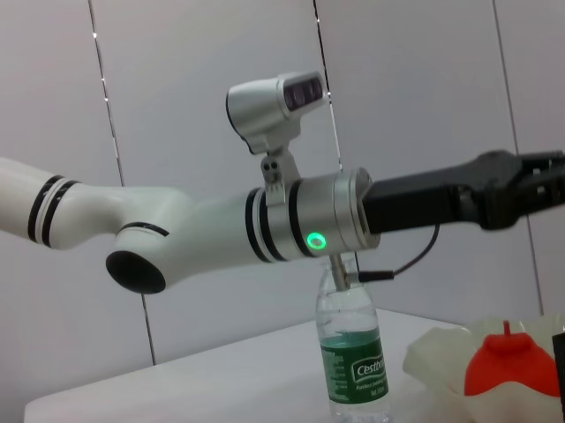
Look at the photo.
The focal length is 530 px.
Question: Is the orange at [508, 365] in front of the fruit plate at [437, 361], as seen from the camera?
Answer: yes

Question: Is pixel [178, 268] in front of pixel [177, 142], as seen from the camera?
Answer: yes

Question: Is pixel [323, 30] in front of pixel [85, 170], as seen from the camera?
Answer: no

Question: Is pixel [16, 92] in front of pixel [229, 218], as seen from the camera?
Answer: no

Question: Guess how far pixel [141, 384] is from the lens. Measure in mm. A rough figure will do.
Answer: 767 mm

